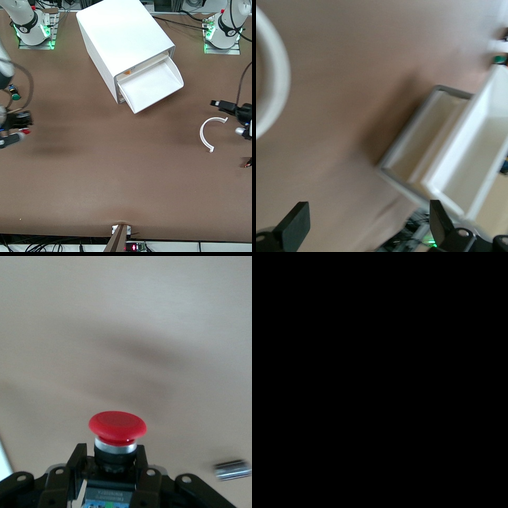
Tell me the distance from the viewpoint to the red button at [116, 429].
0.132 metres

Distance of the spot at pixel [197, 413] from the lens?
0.405 metres

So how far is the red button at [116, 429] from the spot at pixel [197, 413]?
0.312 metres

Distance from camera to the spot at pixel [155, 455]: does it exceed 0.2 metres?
yes

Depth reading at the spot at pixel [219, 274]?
0.331 metres

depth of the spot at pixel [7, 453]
0.503 metres

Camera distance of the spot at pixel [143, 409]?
0.418 metres

